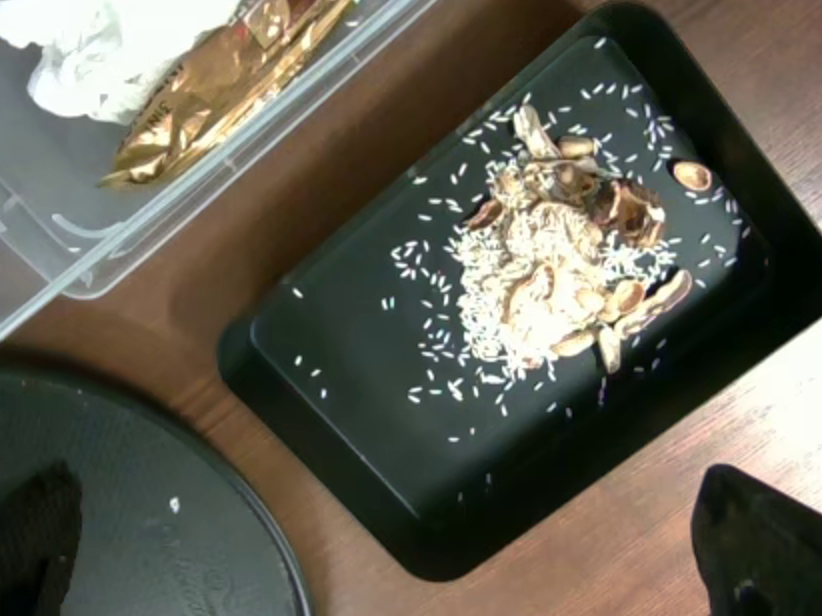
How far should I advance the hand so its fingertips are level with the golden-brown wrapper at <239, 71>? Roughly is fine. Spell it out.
two hundred forty-seven millimetres
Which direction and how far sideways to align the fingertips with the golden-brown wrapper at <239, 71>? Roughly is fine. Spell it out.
left: seventy millimetres
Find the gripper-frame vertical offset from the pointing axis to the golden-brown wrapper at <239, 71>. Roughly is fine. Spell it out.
up: twenty-four millimetres
